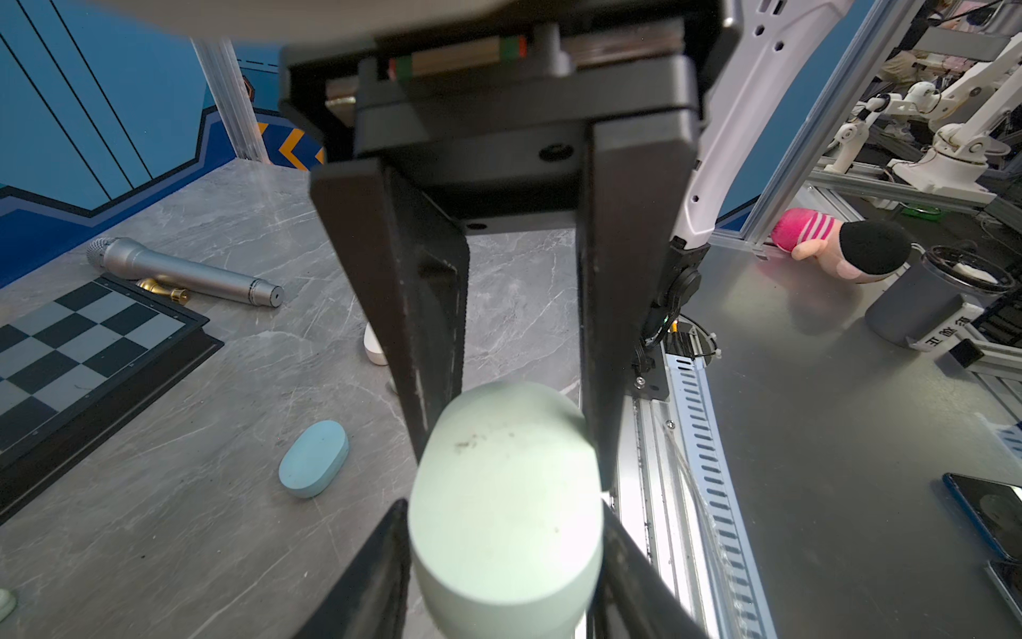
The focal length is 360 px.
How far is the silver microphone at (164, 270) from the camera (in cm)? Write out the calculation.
True size ≈ 23.6 cm
Opposite edges: (88, 247), (279, 306)
Size in the image = √((279 − 88)² + (306 − 247)²) = 200 px
Distance = focal length × true size ÷ size in the image = 360 × 23.6 ÷ 200 = 42.5 cm
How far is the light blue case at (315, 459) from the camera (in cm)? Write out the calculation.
True size ≈ 4.5 cm
Opposite edges: (294, 443), (336, 475)
Size in the image = √((336 − 294)² + (475 − 443)²) = 53 px
Distance = focal length × true size ÷ size in the image = 360 × 4.5 ÷ 53 = 30.6 cm
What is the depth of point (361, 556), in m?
0.072
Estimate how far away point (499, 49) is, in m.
0.072
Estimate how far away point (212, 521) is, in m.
0.286
